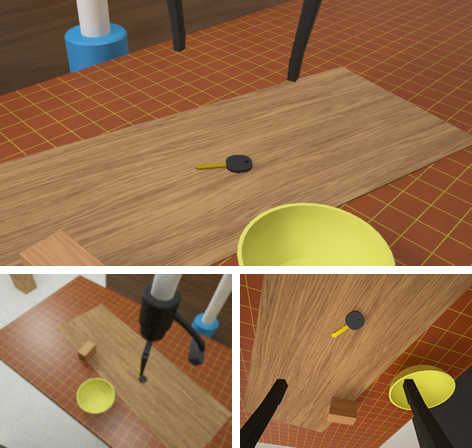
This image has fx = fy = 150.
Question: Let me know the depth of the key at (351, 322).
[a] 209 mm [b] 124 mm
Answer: [a]

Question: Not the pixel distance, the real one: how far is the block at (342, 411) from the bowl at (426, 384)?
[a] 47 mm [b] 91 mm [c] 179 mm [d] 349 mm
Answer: [c]

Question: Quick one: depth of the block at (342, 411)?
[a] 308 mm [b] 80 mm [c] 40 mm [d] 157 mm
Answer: [a]

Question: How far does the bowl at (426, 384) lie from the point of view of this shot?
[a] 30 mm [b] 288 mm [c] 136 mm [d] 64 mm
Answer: [b]

